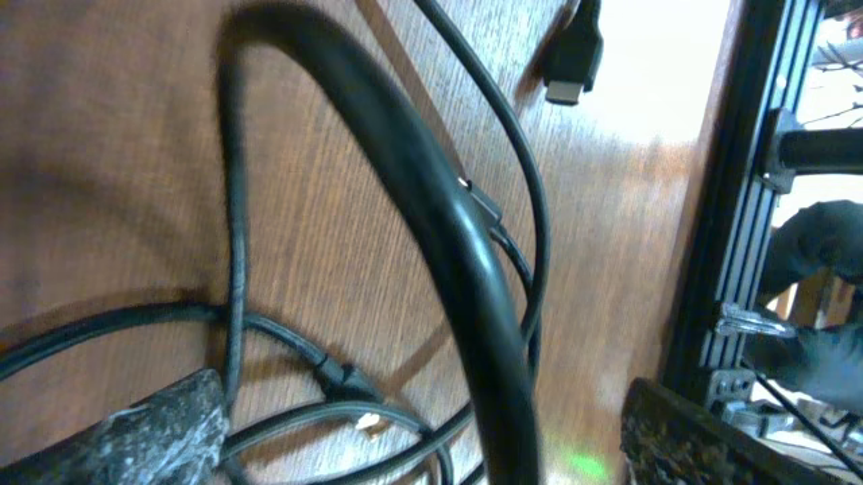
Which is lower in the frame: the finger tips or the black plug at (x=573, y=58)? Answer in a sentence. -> In the frame, the finger tips appear lower than the black plug at (x=573, y=58).
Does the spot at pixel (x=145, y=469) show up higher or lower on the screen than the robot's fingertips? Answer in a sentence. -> In the picture, the spot at pixel (x=145, y=469) appears lower than the robot's fingertips.
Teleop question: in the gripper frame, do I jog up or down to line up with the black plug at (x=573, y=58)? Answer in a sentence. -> For pointing at the black plug at (x=573, y=58), the required vertical shift in gripper coordinates is up.
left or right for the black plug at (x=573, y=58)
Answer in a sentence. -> To line up with the black plug at (x=573, y=58), the gripper must shift right.
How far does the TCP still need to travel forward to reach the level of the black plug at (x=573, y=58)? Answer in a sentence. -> Measured along the approach axis, the fingertips are short of the black plug at (x=573, y=58) by 13.9 centimetres.
